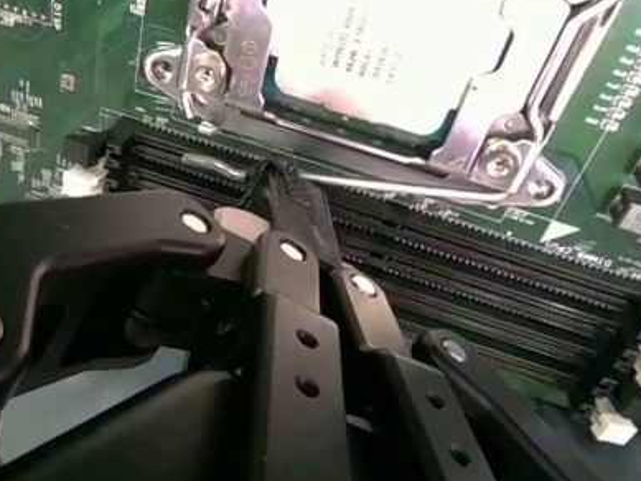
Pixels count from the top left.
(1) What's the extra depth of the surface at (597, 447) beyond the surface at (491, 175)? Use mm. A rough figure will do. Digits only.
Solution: 36
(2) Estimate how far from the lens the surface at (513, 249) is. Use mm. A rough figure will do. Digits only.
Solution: 169
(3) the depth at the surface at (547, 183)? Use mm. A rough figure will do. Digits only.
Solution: 160
